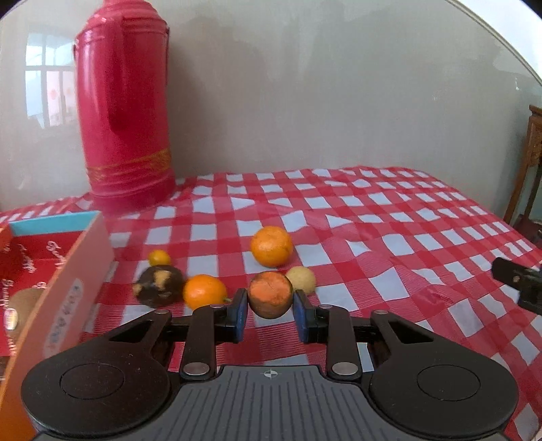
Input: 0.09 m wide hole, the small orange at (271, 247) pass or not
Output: Yes.
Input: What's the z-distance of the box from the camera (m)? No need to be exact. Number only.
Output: 0.22
